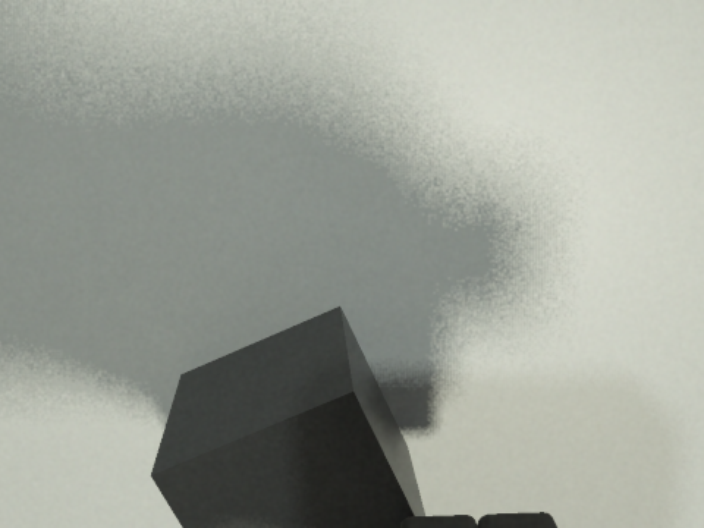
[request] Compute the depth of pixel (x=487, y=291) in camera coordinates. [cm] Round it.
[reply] About 14 cm.
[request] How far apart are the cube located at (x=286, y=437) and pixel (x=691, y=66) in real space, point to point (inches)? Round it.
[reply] About 3 in.
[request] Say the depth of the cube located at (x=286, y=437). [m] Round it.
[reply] About 0.11 m.
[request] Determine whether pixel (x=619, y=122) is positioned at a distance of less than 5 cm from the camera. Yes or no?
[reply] No.
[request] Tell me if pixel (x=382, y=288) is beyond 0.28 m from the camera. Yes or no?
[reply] No.
